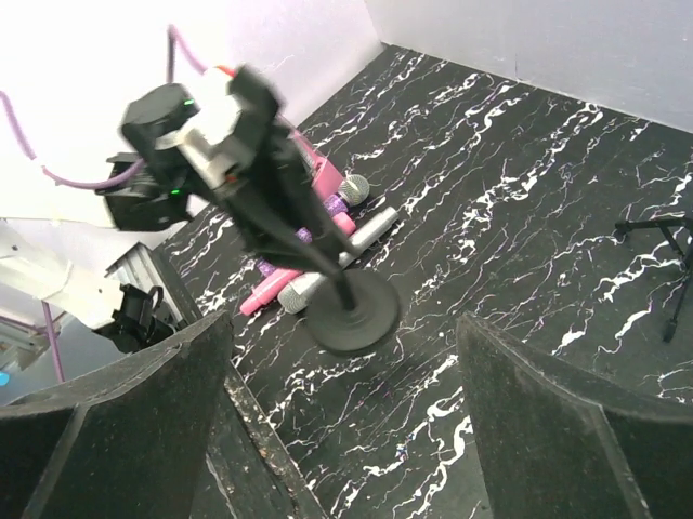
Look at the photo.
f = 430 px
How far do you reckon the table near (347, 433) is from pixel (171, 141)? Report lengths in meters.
0.402 m

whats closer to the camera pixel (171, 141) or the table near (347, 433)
Pixel (171, 141)

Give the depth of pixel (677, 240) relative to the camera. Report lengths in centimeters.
51.3 cm

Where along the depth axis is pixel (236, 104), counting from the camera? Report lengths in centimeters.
28.1 cm

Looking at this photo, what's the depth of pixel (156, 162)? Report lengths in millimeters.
397 mm

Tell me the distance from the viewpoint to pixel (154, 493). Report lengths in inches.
3.5 in

